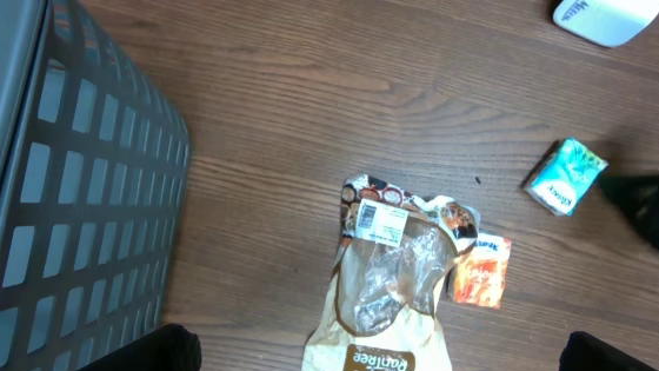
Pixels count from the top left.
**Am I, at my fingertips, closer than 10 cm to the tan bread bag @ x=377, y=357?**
no

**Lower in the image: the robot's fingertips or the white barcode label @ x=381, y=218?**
the robot's fingertips

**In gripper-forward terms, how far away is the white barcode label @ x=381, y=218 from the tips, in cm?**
26.7

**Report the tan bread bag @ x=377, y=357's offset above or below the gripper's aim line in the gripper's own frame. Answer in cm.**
down 21.9

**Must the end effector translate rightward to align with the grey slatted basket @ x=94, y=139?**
no

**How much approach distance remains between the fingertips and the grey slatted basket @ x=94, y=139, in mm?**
131

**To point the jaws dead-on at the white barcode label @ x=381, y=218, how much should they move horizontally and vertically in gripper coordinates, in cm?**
right 0.4, then down 9.9

